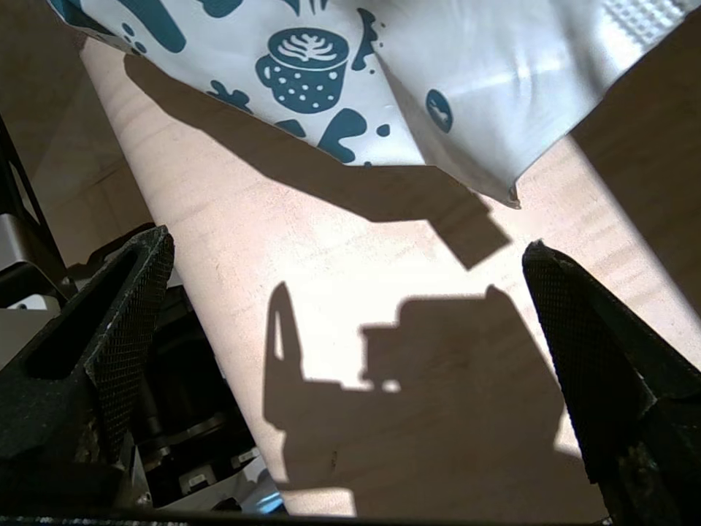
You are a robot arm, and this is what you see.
farther-by point <38, 290> vs point <385, 209> - 18.4 cm
point <38, 290> to point <330, 239> straight line - 33.9 cm
estimated depth of point <170, 136> - 25.6 cm
point <171, 86> distance from viewpoint - 26.0 cm
larger camera distance point <330, 239> or point <25, 101> - Point <25, 101>
point <249, 234> depth estimate - 24.2 cm
